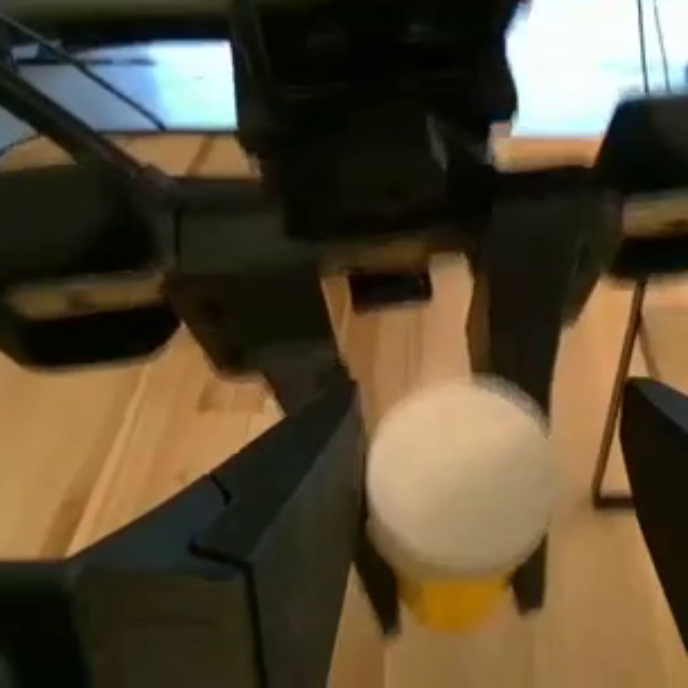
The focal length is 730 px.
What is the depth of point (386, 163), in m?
0.146
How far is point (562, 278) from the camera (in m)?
0.156
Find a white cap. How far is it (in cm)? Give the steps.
Position in the image: (461, 477)
Edges: (461, 380), (461, 576)
Apparent size = 576 - 380 = 196 px
Real size ~ 2.8 cm
Distance = focal length * real size / apparent size = 730 * 2.8 / 196 = 10.4 cm
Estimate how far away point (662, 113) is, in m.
0.165
